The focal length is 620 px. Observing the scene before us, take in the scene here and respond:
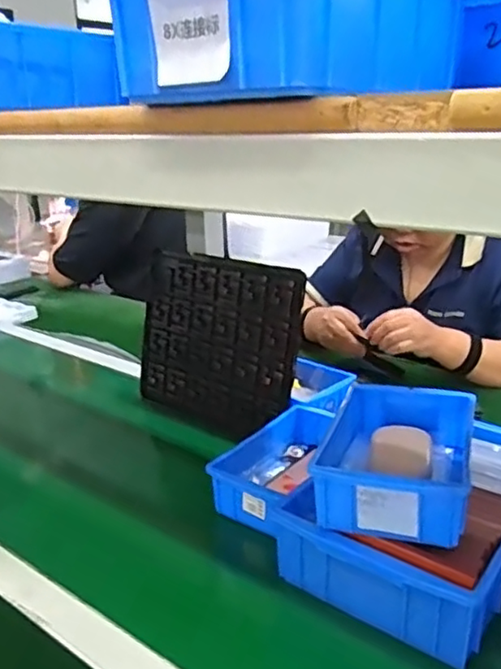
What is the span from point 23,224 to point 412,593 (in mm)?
2075

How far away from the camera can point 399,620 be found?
53.1 centimetres

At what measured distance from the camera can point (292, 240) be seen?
205.9cm

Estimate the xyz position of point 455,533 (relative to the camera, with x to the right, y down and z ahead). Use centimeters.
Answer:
(16.9, 16.4, 50.6)

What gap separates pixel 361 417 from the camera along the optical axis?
681mm

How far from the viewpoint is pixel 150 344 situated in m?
1.01

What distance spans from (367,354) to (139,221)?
0.82m

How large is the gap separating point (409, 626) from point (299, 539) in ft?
0.40

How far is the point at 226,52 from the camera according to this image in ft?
0.98

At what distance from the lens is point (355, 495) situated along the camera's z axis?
52.3cm

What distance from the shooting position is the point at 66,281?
1.78 meters

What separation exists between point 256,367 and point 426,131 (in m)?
0.63

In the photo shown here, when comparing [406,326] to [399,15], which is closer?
[399,15]

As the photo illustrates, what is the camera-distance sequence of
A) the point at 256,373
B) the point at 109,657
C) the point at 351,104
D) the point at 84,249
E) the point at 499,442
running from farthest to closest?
1. the point at 84,249
2. the point at 256,373
3. the point at 499,442
4. the point at 109,657
5. the point at 351,104

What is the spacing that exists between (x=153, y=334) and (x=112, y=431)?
0.19 meters

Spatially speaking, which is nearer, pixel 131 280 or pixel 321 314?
pixel 321 314

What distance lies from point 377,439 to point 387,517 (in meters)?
0.11

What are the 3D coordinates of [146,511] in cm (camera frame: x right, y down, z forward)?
(-18.3, 31.2, 108.6)

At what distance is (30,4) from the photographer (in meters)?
1.28

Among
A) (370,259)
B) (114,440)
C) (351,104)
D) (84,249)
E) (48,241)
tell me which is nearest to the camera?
(351,104)

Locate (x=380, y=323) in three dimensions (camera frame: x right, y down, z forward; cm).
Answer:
(20.6, -1.6, 98.5)

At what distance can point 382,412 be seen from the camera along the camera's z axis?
0.68m

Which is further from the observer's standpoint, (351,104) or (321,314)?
(321,314)
